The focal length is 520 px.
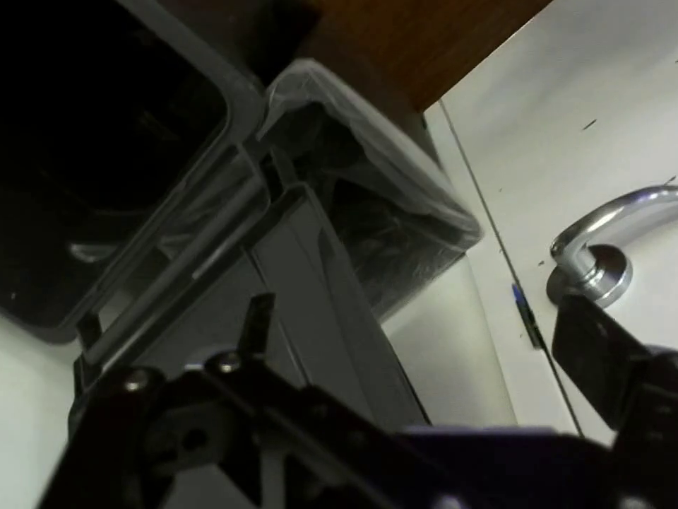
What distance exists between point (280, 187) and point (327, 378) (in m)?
0.19

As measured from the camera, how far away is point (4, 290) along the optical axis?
2.207 feet

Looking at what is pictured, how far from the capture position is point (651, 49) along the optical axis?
768 millimetres

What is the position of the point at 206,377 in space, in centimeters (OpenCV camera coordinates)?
(-2.9, 2.7, 11.0)

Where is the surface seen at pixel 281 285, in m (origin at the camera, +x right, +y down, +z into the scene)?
(-0.055, 0.029, 0.490)

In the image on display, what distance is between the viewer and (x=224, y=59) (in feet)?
1.63

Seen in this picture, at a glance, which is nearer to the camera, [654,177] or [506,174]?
[654,177]

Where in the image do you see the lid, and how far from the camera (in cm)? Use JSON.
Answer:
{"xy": [200, 312], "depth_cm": 56.6}

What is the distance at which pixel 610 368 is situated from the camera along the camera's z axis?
13.3 cm

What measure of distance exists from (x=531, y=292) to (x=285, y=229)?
0.32m

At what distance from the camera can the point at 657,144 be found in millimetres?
634

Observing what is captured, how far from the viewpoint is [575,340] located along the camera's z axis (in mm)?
150

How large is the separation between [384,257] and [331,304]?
1.524ft

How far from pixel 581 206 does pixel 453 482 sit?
2.170ft

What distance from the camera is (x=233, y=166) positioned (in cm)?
55.6

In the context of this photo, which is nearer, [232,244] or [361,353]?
[361,353]

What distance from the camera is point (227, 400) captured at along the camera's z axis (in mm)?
104

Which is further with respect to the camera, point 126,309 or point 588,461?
point 126,309
